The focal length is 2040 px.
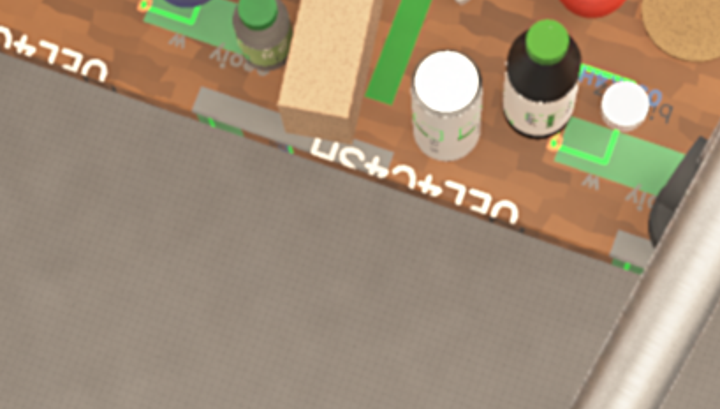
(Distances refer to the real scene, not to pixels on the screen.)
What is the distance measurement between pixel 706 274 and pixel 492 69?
0.568m

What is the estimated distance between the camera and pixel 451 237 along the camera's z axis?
7.694 ft

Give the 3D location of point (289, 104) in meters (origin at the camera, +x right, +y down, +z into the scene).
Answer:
(-0.054, -0.077, 1.580)

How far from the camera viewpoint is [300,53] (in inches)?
62.57

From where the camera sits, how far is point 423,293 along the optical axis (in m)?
2.331

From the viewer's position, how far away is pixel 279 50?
5.352 ft

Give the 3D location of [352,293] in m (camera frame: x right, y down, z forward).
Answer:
(-0.008, 0.102, 2.334)

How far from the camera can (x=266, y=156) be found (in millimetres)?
2377

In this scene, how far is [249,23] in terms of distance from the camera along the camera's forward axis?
1583 mm

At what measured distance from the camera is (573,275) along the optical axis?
91.68 inches

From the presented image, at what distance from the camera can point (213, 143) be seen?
2.384 m

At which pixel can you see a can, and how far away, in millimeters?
[446,104], 1519 millimeters
